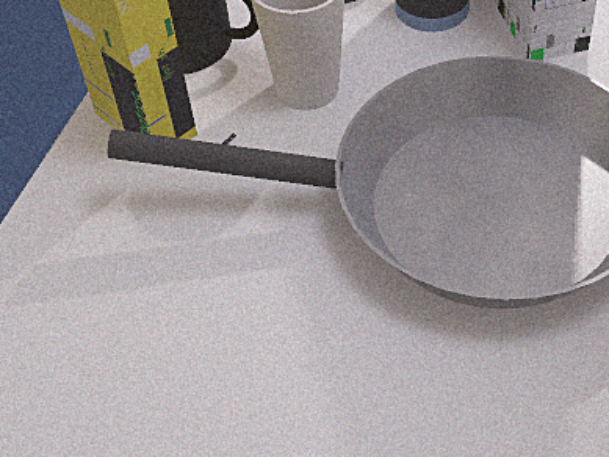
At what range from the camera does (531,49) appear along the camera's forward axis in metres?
0.881

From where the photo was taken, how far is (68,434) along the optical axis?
70.0 centimetres

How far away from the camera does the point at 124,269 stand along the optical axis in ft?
2.575

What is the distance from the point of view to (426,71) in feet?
2.733

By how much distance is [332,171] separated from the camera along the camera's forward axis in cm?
77.3

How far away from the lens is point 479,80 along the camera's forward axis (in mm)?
842

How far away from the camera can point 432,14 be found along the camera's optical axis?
2.999 feet

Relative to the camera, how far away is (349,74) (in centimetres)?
90.2

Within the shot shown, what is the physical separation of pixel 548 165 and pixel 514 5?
0.541 feet

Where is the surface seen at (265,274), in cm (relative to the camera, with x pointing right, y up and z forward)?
(-2.9, -3.4, 77.1)

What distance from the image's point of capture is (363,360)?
717mm

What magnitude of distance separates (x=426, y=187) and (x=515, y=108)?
0.353 ft

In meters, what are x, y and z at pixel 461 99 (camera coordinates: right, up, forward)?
(0.127, 0.105, 0.846)

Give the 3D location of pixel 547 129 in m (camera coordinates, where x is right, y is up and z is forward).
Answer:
(0.195, 0.080, 0.837)
